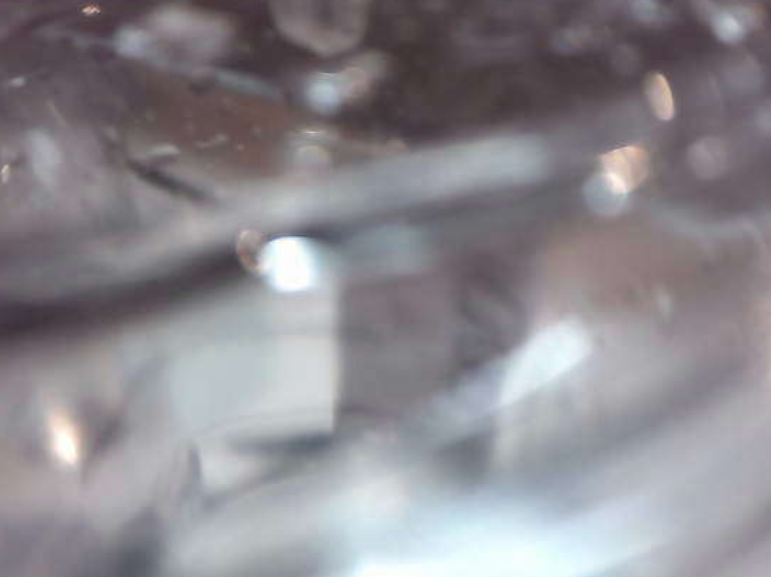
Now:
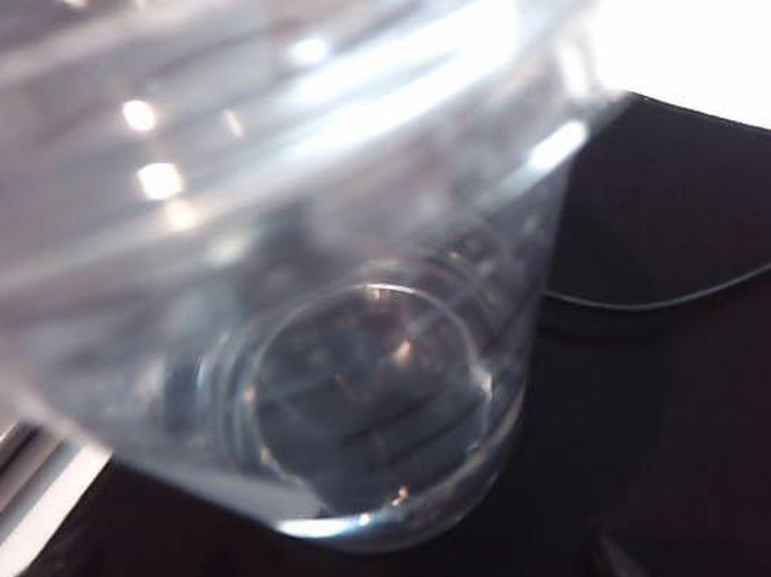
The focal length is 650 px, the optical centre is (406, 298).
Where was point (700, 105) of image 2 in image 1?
out of view
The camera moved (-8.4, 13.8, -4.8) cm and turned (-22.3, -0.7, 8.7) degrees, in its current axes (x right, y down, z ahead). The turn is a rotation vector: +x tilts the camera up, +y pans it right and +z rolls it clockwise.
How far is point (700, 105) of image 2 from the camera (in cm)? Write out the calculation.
In image 1: out of view, so can't triangulate
Estimated depth ≈ 18.7 cm
